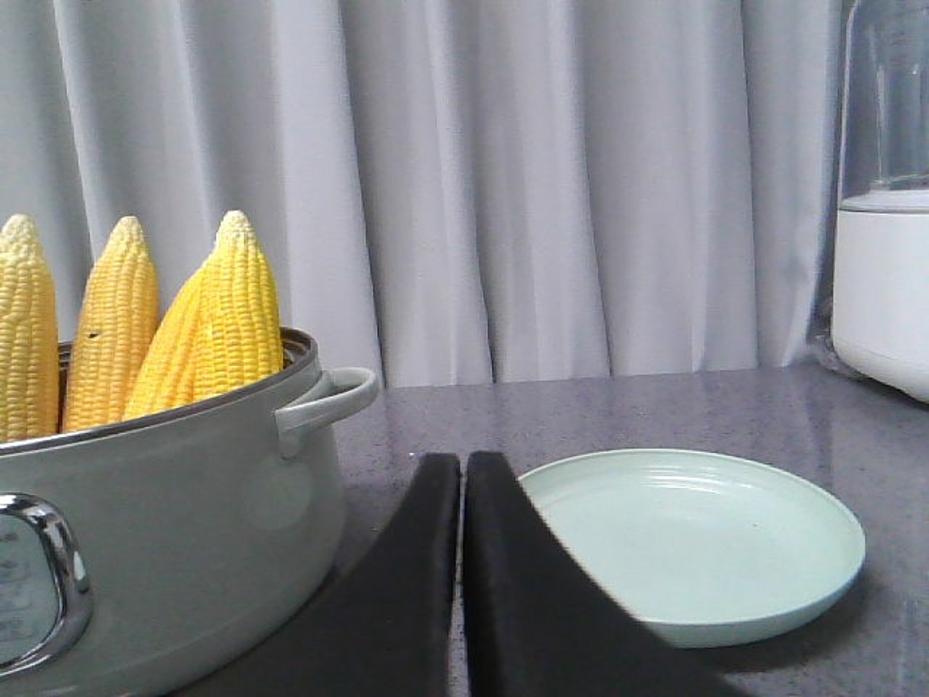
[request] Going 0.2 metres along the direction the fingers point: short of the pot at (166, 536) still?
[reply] No
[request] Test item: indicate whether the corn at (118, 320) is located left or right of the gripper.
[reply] I'd say left.
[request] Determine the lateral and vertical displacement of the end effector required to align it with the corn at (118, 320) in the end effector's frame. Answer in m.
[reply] It's 0.208 metres left and 0.085 metres down.
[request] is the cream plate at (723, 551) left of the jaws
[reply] No
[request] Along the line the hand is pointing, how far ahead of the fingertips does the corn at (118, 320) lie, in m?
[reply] About 0.316 metres.
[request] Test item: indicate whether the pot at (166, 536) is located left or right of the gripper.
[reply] From what I can see, left.
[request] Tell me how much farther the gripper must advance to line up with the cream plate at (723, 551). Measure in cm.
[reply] I'd say 22.4 centimetres.
